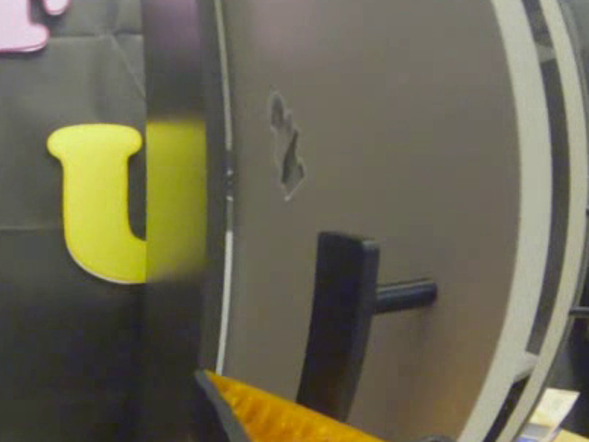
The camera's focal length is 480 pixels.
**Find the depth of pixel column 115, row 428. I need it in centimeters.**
Close to 83.5 cm.

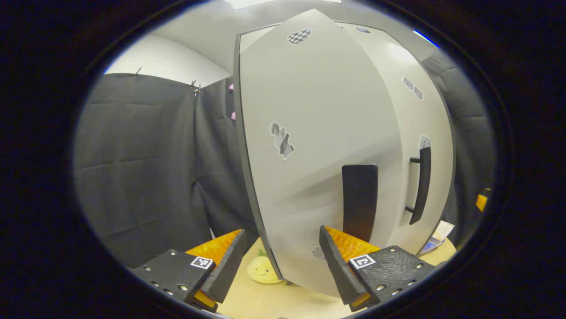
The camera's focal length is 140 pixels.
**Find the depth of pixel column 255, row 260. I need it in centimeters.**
Close to 47.8 cm.

